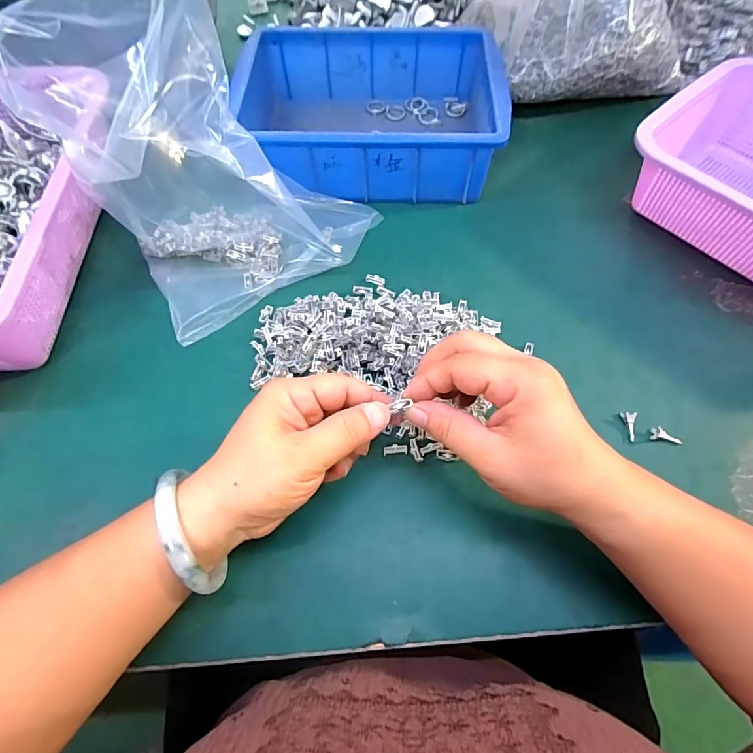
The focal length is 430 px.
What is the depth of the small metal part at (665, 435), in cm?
30.2
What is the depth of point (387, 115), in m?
0.384
